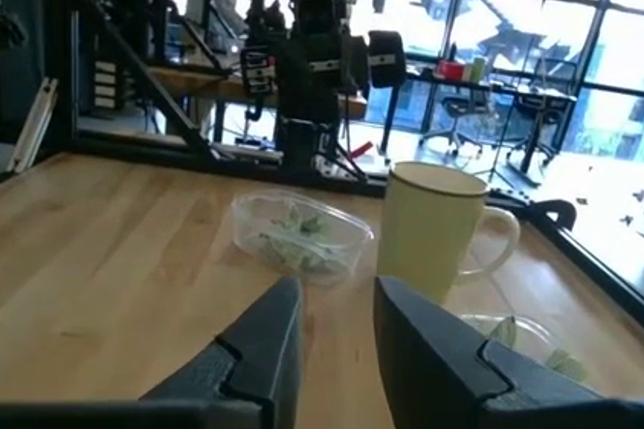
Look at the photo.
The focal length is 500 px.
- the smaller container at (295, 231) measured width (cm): 14.2
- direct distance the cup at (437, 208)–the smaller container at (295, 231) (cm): 15.3
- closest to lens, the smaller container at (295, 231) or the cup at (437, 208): cup
